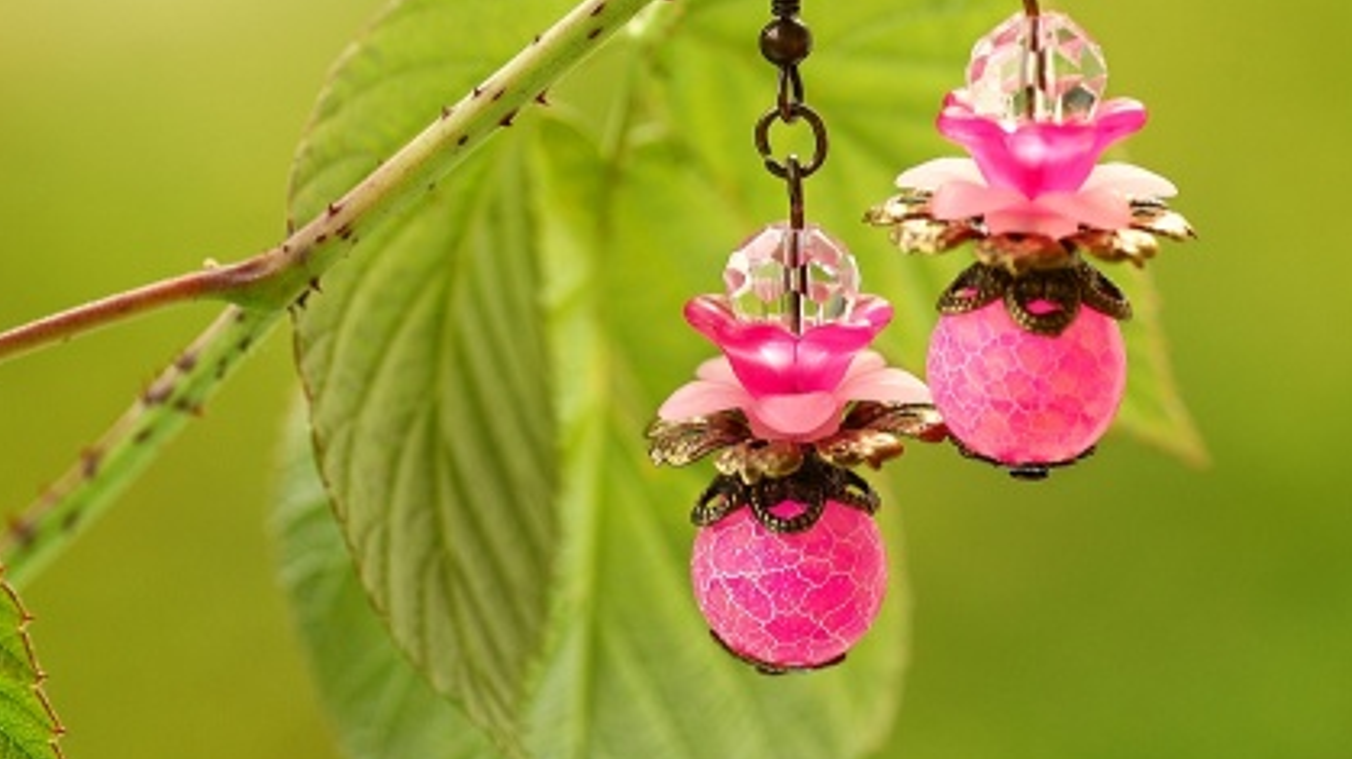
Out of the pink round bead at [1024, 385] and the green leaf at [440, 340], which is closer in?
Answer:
The pink round bead
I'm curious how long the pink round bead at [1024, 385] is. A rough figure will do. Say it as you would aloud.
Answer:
One centimetre
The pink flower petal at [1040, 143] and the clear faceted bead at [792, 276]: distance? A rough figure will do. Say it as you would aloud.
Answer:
Two centimetres
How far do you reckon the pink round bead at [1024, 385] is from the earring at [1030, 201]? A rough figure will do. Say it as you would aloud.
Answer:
One centimetre
